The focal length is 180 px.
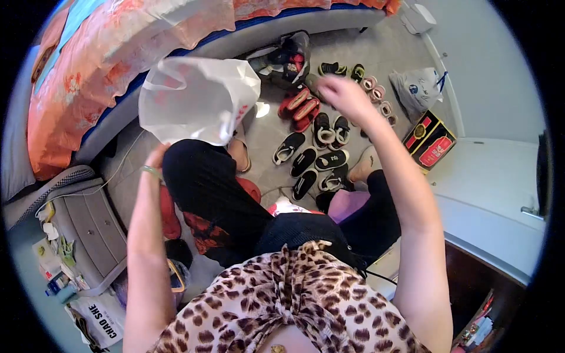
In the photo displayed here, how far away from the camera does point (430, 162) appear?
30.05 inches

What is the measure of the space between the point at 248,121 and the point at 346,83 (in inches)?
21.96

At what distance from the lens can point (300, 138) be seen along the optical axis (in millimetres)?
784

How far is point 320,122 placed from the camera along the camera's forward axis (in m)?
0.749

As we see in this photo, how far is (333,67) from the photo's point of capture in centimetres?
74.0

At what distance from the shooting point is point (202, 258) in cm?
85.3

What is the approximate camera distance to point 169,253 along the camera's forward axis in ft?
3.304

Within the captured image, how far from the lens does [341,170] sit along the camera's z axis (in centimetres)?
83.4

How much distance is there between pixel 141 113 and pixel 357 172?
0.900 metres

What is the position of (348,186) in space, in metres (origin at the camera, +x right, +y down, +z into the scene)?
(0.371, 0.056, 0.860)

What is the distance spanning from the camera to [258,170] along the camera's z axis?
82.0cm

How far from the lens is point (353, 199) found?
2.701 feet

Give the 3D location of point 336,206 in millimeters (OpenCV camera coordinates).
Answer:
(283, 141, 787)

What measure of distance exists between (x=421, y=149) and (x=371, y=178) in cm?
46.9

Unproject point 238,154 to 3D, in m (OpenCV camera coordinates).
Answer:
(-0.138, -0.081, 0.678)
